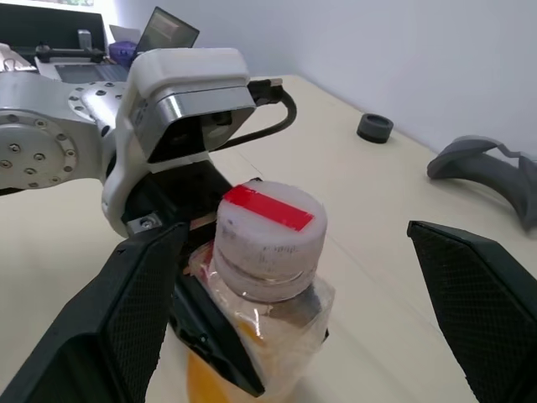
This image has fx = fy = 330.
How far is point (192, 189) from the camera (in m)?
0.163
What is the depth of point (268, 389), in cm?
11.8
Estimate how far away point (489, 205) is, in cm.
50.4
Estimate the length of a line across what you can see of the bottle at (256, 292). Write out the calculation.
Actual size ≈ 5.0 cm
Edges: (208, 292), (334, 293)
Apparent size = √((334 - 208)² + (293 - 292)²) = 126 px
